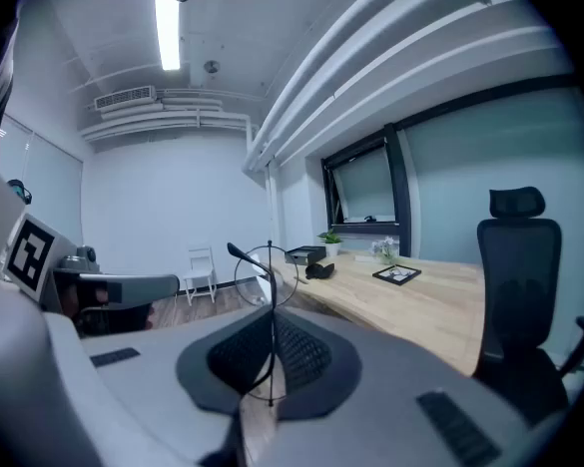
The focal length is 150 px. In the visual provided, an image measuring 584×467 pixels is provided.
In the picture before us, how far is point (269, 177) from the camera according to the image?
7.369ft

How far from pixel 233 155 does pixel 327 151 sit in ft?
5.45

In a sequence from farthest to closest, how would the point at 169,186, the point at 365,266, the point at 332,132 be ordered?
the point at 169,186, the point at 332,132, the point at 365,266

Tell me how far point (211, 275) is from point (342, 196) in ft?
7.53

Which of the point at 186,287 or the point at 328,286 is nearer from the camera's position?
the point at 328,286

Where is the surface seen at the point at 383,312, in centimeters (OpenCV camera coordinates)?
(28.7, 24.2, 40.1)

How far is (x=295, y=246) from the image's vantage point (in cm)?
222.3

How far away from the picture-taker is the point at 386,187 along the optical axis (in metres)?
1.36

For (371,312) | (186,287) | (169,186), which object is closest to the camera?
(371,312)

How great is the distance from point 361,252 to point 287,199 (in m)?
1.58

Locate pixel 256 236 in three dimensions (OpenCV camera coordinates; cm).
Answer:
(-62.3, 6.1, 256.2)

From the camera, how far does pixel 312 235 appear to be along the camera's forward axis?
5.944 feet

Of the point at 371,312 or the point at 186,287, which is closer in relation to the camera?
the point at 371,312

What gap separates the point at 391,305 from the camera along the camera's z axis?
425mm

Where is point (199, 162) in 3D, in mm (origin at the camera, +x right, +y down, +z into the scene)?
(-1499, -1185, 2071)

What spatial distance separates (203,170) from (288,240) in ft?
6.00

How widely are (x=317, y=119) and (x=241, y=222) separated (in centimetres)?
186.4

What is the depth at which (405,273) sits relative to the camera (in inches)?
24.26

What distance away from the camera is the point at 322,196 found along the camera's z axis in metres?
1.87

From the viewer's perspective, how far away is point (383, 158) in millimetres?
1290

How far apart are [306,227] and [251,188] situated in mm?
1297

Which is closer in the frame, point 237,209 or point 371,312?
point 371,312

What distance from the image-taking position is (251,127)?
1973 millimetres
